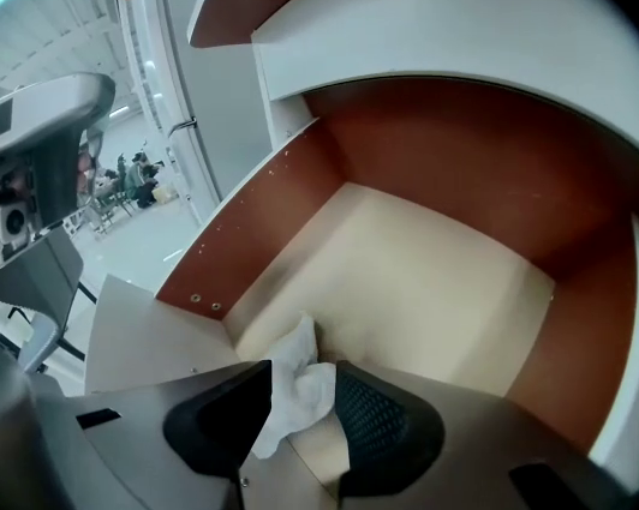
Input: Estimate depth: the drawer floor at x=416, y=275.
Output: 15.9 cm, roughly.
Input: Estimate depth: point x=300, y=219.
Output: 22.5 cm, roughly.
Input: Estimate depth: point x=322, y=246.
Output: 20.8 cm, roughly.
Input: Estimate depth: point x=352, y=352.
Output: 14.3 cm, roughly.
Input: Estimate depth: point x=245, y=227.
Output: 18.0 cm, roughly.
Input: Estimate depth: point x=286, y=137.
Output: 18.0 cm, roughly.
